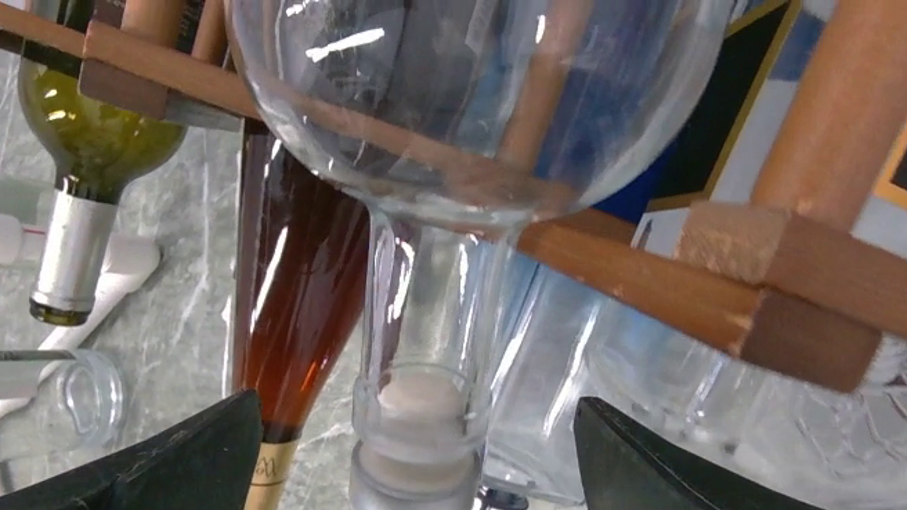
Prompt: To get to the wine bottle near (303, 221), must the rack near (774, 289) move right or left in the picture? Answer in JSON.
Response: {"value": "left"}

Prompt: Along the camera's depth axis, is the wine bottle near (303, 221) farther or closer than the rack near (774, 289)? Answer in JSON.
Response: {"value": "farther"}

